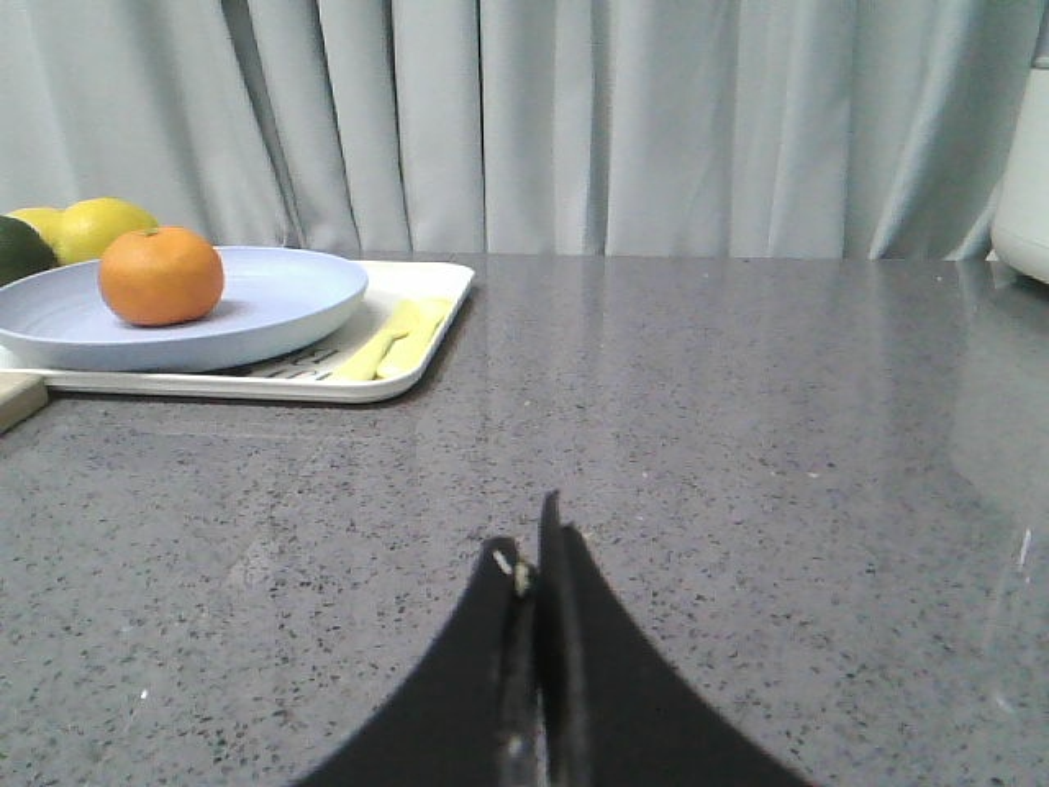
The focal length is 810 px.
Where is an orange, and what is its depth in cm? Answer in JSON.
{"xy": [161, 277], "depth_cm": 48.8}
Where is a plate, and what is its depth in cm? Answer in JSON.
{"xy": [286, 295], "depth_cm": 58.2}
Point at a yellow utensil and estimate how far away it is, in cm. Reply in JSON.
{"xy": [363, 364], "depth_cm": 45.7}
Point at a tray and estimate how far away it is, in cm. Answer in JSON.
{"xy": [292, 377], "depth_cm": 45.0}
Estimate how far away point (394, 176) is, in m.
0.750
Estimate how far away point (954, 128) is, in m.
0.675
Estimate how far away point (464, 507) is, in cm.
32.4
